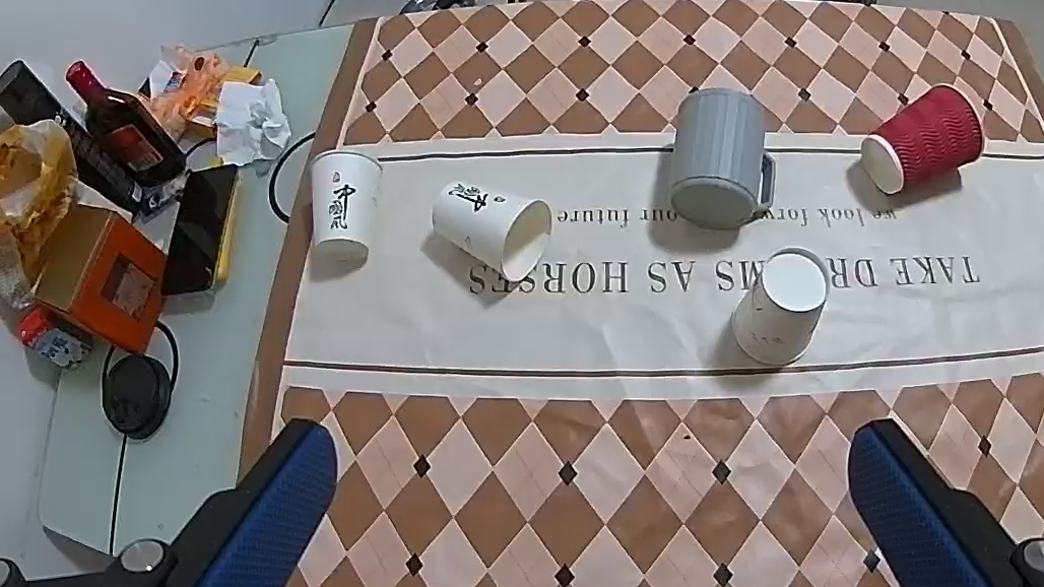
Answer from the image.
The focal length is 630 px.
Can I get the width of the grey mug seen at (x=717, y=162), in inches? 3.2 inches
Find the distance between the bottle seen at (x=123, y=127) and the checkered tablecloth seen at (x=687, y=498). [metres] 0.683 metres
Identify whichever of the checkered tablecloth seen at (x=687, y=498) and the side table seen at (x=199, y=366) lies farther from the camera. the side table
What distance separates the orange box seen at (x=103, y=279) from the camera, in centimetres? 46.2 centimetres
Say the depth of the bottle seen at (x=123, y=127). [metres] 0.546 metres
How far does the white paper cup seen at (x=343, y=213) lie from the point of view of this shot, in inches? 20.6 inches
